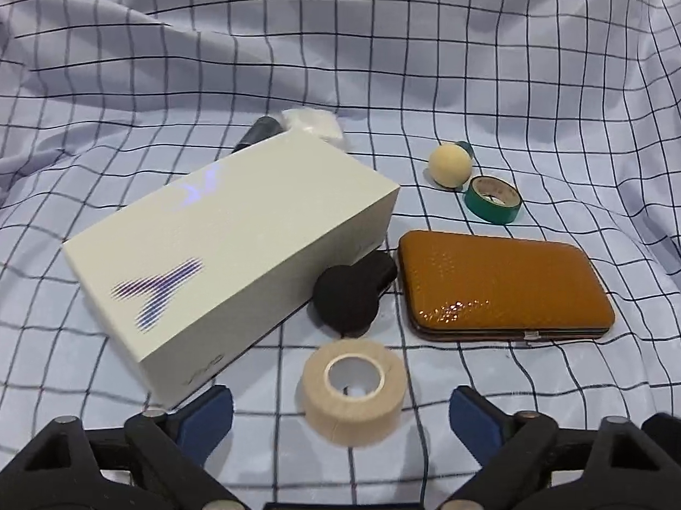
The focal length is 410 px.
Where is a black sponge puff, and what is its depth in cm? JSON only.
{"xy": [352, 294], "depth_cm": 22.1}
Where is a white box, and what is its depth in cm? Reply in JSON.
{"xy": [233, 264], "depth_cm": 18.4}
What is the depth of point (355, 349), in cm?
19.7
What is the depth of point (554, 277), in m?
0.251
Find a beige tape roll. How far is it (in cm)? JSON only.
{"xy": [352, 400], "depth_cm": 17.5}
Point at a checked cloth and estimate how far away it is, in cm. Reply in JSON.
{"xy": [70, 107], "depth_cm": 30.7}
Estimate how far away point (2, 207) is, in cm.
25.2
